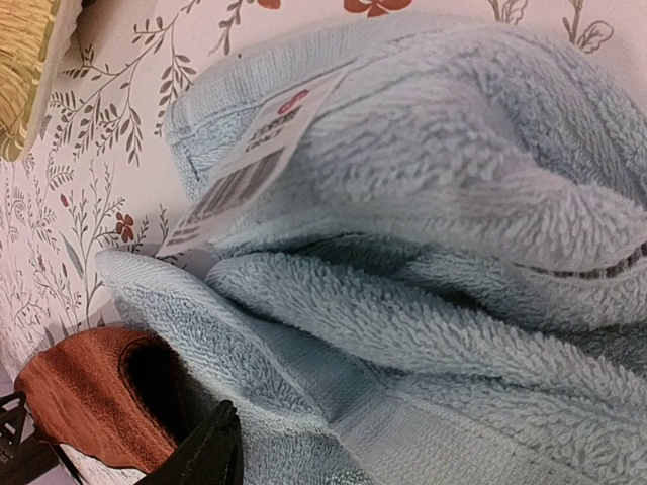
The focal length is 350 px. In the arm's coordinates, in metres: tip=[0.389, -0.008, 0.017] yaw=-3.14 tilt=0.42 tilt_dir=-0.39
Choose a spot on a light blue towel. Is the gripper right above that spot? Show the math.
Light blue towel: at (455, 214)
Where the gripper would land: (345, 388)
Offset right in the image ≈ 0.029 m
Offset up in the image ≈ 0.063 m
Image right, in the arm's axes = (cos(yaw), sin(yaw)) = (cos(-3.14), sin(-3.14)) = (-1.000, -0.002)
Image up, in the arm's axes = (-sin(yaw), cos(yaw)) = (0.002, -1.000)
Move = offset right · image right + offset up · image up = 0.029 · (-1.000, -0.002) + 0.063 · (0.002, -1.000) = (-0.029, -0.063) m
Target = tip + move = (0.389, -0.008) + (-0.029, -0.063) = (0.360, -0.071) m
Distance to move = √((-0.029)² + (-0.063)²) = 0.069 m
Lined up (within 0.02 m)? 0.069 ≥ 0.02, so no
